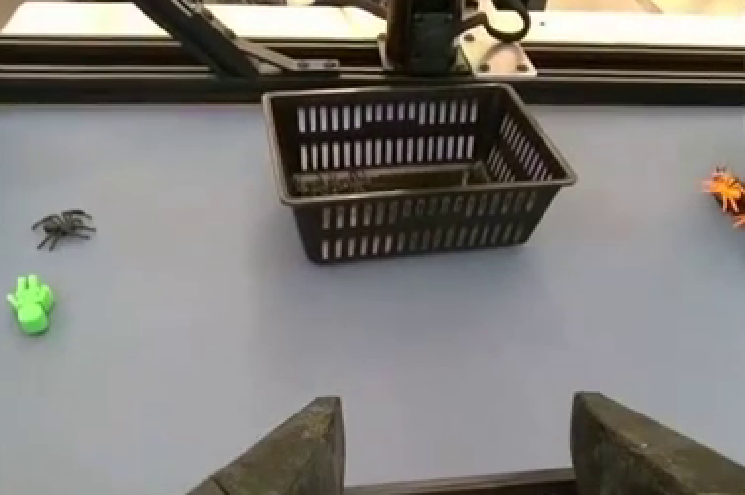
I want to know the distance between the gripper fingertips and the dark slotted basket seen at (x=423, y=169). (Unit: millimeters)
The dark slotted basket seen at (x=423, y=169) is 335 millimeters away.
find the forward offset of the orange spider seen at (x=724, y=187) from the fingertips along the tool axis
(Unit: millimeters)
333 millimeters forward.
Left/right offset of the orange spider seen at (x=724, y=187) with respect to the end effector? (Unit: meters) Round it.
About 0.21 meters right.
